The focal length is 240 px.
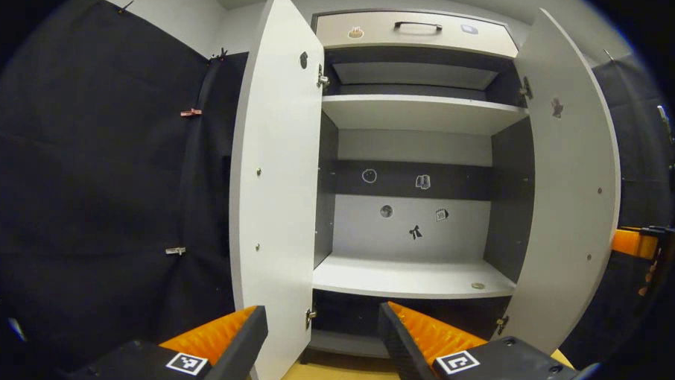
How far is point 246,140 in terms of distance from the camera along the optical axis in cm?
24.4

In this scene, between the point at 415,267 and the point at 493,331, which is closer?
the point at 493,331

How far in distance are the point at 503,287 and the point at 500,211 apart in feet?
0.84

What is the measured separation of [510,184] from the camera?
1.684 feet

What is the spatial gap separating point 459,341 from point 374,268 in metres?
0.54

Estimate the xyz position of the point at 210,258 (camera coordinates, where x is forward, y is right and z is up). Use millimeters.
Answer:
(988, -607, -372)

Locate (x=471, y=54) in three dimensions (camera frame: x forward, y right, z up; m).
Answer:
(0.425, 0.333, 0.377)

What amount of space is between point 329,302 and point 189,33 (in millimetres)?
1679

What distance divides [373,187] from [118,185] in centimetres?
93.0

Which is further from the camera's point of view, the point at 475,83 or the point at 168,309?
the point at 168,309

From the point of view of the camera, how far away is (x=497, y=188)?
0.60 metres

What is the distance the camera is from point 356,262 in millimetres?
647

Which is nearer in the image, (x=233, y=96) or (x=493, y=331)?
(x=493, y=331)

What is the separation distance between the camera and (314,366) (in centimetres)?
50.7

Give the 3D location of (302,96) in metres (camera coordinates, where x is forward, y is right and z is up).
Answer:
(0.391, -0.059, 0.189)

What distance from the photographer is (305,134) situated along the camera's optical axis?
41.6cm

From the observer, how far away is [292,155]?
36.7 centimetres

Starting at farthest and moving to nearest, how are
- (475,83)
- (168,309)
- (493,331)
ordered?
(168,309)
(475,83)
(493,331)

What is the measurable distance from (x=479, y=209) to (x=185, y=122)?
128.0 centimetres

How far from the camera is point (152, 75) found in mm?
684

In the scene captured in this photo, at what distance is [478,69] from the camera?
49.9 centimetres

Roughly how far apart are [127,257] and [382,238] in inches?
38.14

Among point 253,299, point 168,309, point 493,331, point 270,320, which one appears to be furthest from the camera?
point 168,309
